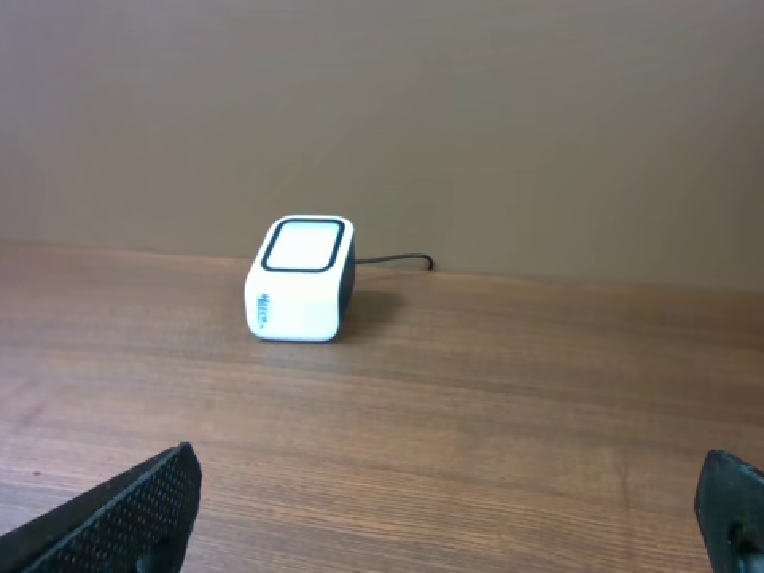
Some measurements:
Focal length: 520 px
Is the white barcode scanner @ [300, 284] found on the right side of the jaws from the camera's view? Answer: no
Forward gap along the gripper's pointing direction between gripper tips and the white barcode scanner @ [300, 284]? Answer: 363 mm
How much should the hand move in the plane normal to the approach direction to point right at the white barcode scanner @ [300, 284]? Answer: left by 141 mm / down by 127 mm
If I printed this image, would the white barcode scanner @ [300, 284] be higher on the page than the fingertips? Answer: yes
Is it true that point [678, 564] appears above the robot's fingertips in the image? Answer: no
